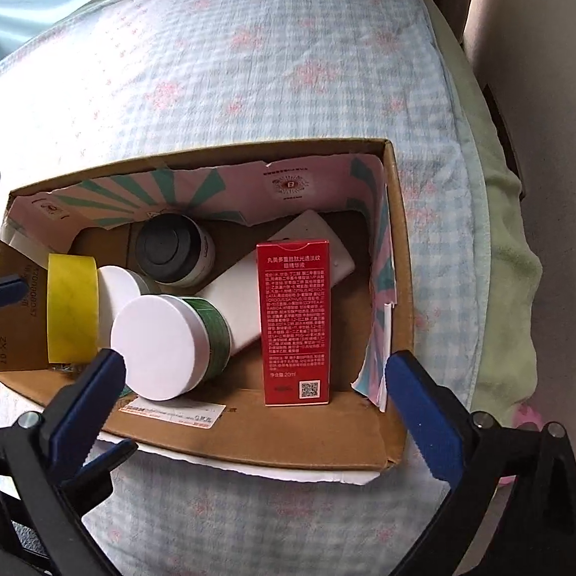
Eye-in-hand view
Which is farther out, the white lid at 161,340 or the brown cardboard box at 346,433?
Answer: white lid
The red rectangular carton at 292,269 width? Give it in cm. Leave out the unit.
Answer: 4.1
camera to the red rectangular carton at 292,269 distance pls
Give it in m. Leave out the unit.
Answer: 0.175
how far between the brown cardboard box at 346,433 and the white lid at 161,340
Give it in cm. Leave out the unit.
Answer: 12.3
